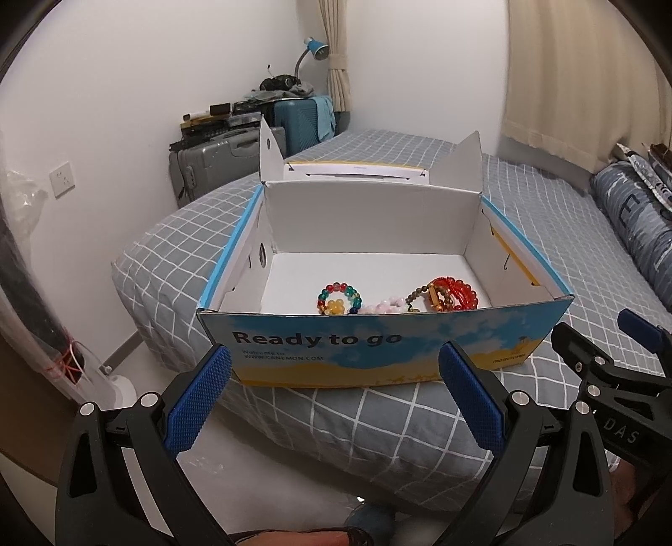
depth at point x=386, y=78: 1.051 meters
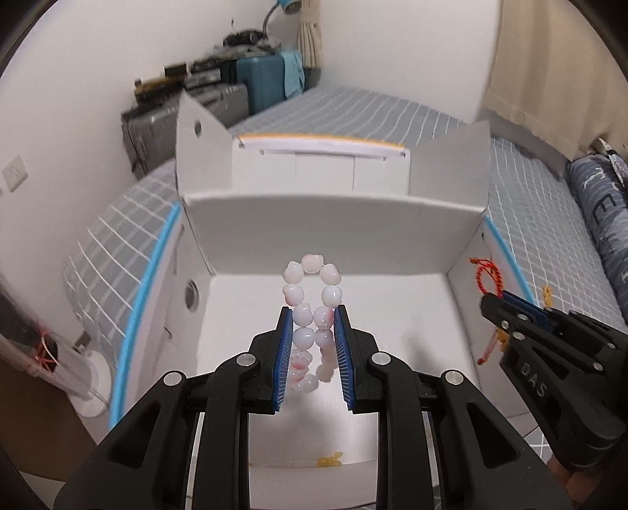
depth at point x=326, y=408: 0.201 meters
